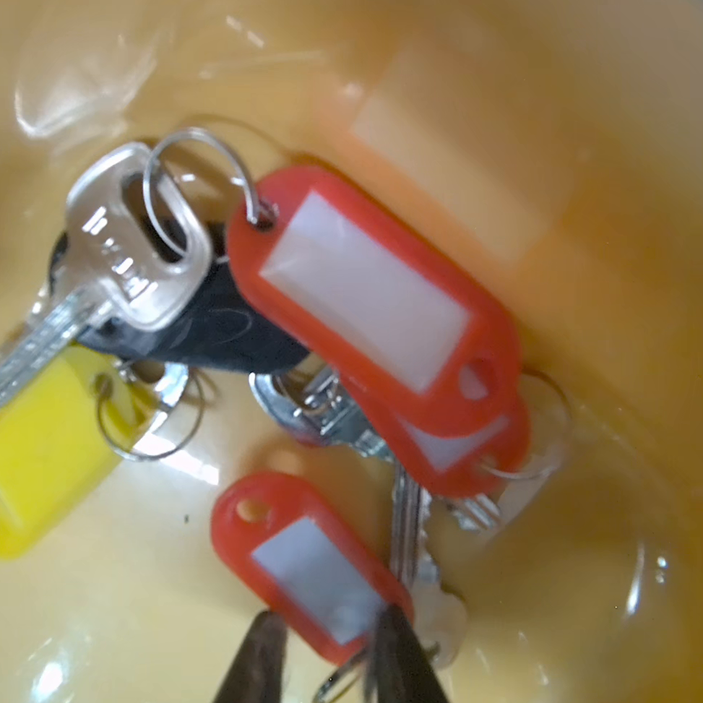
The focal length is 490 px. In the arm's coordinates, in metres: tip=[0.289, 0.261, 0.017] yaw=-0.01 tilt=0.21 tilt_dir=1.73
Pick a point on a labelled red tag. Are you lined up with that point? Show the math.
Labelled red tag: pixel (441, 462)
Where the gripper would land: (331, 620)
Error right in the picture ~ 0.019 m
Error up in the picture ~ 0.035 m
Picture right, in the arm's axes = (cos(yaw), sin(yaw)) = (cos(-0.01), sin(-0.01)) = (1.000, -0.010)
Picture up, in the arm's axes = (-sin(yaw), cos(yaw)) = (0.010, 1.000)
Move = error right * picture right + error up * picture up = 0.019 * (1.000, -0.010) + 0.035 * (0.010, 1.000) = (0.019, 0.035) m
Goal = tip + move = (0.289, 0.261) + (0.019, 0.035) = (0.308, 0.296) m
Length of the move = sqrt(0.019**2 + 0.035**2) = 0.040 m
Lined up (within 0.02 m)? 0.040 >= 0.02, so no
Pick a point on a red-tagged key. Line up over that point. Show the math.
Red-tagged key: pixel (282, 540)
Where the gripper would land: (331, 620)
Error right in the picture ~ -0.009 m
Error up in the picture ~ 0.018 m
Picture right, in the arm's axes = (cos(yaw), sin(yaw)) = (cos(-0.01), sin(-0.01)) = (1.000, -0.010)
Picture up, in the arm's axes = (-sin(yaw), cos(yaw)) = (0.010, 1.000)
Move = error right * picture right + error up * picture up = -0.009 * (1.000, -0.010) + 0.018 * (0.010, 1.000) = (-0.009, 0.018) m
Goal = tip + move = (0.289, 0.261) + (-0.009, 0.018) = (0.280, 0.279) m
Length of the move = sqrt((-0.009)**2 + 0.018**2) = 0.02012 m
Lined up to begin with (within 0.02 m)? 0.02012 >= 0.02, so no
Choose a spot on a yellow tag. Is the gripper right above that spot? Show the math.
Yellow tag: pixel (37, 459)
Where the gripper would land: (331, 620)
Error right in the picture ~ -0.055 m
Error up in the picture ~ 0.030 m
Picture right, in the arm's axes = (cos(yaw), sin(yaw)) = (cos(-0.01), sin(-0.01)) = (1.000, -0.010)
Picture up, in the arm's axes = (-sin(yaw), cos(yaw)) = (0.010, 1.000)
Move = error right * picture right + error up * picture up = -0.055 * (1.000, -0.010) + 0.030 * (0.010, 1.000) = (-0.055, 0.031) m
Goal = tip + move = (0.289, 0.261) + (-0.055, 0.031) = (0.234, 0.292) m
Length of the move = sqrt((-0.055)**2 + 0.031**2) = 0.063 m
Lined up (within 0.02 m)? 0.063 >= 0.02, so no
